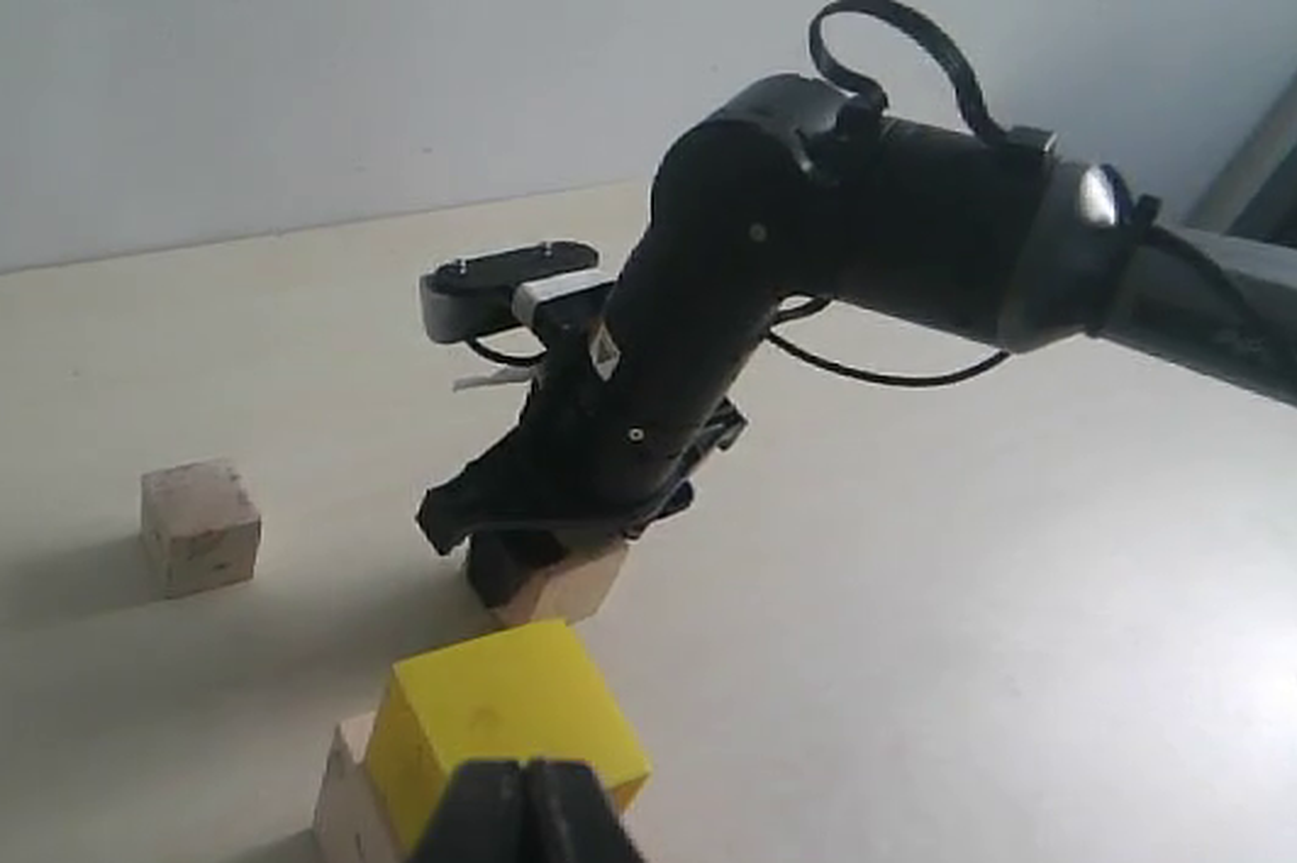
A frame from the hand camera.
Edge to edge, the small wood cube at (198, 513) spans 4.9 cm.
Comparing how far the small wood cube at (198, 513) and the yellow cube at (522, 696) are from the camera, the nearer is the yellow cube.
